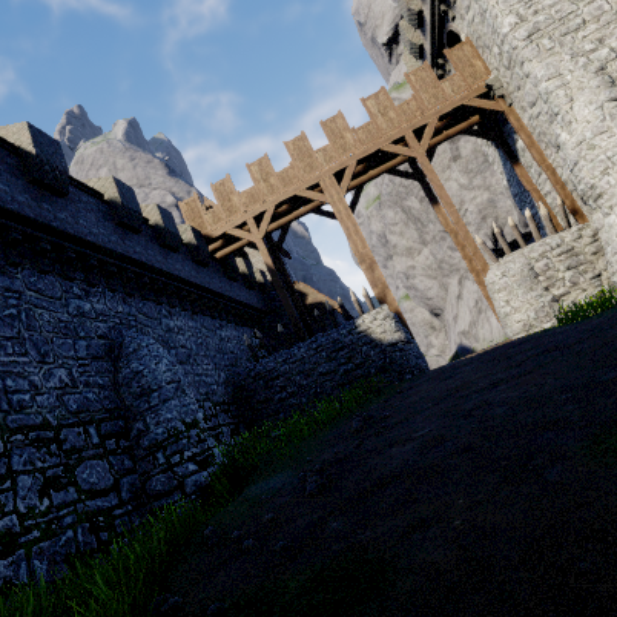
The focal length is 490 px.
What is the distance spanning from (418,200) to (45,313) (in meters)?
49.7

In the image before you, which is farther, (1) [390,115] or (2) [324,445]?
(1) [390,115]

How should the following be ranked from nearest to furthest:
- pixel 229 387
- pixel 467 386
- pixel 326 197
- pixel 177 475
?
pixel 467 386 → pixel 177 475 → pixel 229 387 → pixel 326 197

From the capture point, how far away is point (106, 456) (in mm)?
11633

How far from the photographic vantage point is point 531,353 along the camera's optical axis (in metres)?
11.9

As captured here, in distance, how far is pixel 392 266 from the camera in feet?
268

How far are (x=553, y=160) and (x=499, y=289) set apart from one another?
18.0ft

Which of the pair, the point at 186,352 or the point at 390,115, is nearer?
the point at 186,352

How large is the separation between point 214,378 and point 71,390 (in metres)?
8.73

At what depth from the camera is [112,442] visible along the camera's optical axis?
12.1m

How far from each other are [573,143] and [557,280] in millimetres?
4823

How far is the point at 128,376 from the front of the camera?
13437 mm

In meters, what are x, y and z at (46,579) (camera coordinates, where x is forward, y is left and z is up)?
(8.67, 4.81, -4.97)

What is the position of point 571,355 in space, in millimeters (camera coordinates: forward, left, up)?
(9912, -4876, -870)

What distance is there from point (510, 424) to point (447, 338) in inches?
2296

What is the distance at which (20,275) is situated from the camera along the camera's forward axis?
11377 mm

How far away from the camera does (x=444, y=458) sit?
6862mm

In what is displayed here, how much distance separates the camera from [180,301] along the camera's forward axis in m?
19.8

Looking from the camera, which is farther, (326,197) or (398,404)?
(326,197)

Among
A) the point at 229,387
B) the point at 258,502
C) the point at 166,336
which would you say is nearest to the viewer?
the point at 258,502

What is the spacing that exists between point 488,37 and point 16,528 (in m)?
22.3

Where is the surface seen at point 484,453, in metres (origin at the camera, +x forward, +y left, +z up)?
(6.38, -2.11, -1.77)

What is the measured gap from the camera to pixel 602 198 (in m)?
17.4
